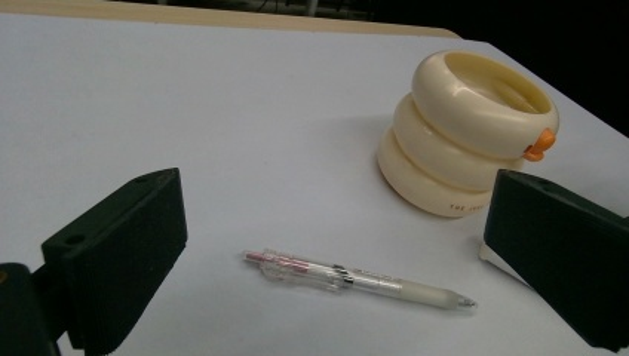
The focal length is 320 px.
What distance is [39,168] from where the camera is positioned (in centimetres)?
19.7

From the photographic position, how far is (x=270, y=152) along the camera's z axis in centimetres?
26.1

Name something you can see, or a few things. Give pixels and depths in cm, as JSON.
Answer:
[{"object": "pen", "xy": [356, 276], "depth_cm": 19.3}]

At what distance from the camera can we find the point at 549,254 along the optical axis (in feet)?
0.253

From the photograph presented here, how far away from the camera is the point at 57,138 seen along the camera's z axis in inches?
8.49

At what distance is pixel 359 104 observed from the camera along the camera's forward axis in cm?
34.6

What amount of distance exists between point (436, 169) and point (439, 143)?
20 millimetres

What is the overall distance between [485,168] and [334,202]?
106 mm

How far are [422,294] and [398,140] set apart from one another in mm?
112

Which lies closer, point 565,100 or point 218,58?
point 218,58

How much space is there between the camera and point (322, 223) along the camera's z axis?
0.739ft

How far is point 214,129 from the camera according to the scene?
0.860 feet

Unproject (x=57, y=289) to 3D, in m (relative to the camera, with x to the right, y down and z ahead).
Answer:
(-0.045, 0.019, 0.055)

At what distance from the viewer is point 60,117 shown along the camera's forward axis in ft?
0.749

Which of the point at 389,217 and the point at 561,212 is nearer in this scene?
the point at 561,212

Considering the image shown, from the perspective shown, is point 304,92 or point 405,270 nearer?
point 405,270

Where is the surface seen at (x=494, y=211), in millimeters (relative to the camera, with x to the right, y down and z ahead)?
(52, 10, 92)

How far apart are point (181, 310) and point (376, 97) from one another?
0.292 metres
